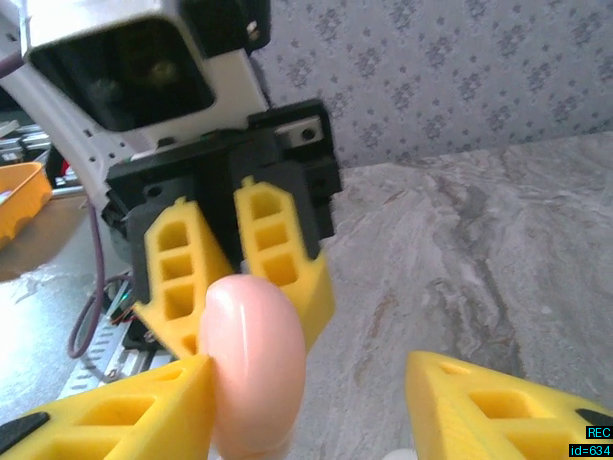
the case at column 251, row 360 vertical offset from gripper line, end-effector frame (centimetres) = up 1.1
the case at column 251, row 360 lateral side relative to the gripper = left
